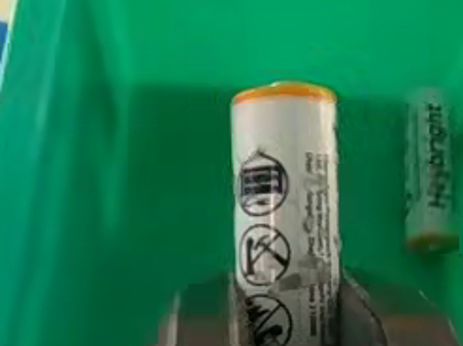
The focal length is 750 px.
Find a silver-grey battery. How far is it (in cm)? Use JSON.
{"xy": [428, 121], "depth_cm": 21.3}
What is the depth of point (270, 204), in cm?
9.4
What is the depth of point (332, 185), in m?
0.097
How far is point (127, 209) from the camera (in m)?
0.211
